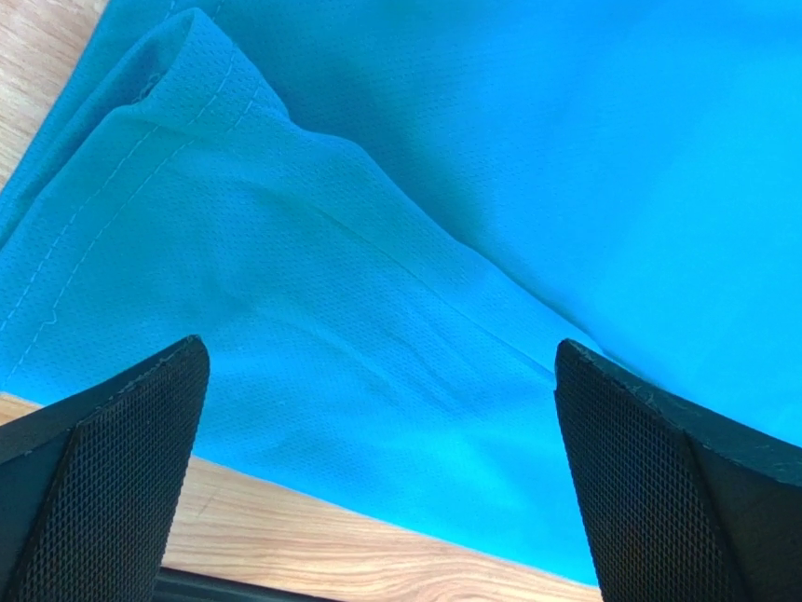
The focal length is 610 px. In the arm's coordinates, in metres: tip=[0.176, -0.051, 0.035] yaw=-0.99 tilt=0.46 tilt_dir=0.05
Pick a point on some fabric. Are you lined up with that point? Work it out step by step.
Fabric: pixel (417, 153)
Going straight down, the gripper lands at: (353, 287)
Offset right in the image ≈ 0.018 m
Offset up in the image ≈ 0.038 m
Image right, in the arm's axes = (cos(yaw), sin(yaw)) = (cos(-0.99), sin(-0.99)) = (0.549, -0.836)
Image up, in the arm's axes = (-sin(yaw), cos(yaw)) = (0.836, 0.549)
Move = offset right × image right + offset up × image up = 0.018 × (0.549, -0.836) + 0.038 × (0.836, 0.549) = (0.042, 0.006) m
New position = tip + move = (0.176, -0.051) + (0.042, 0.006) = (0.218, -0.045) m
Distance to move = √(0.042² + 0.006²) = 0.042 m
Lined up (within 0.02 m)? 0.042 ≥ 0.02, so no
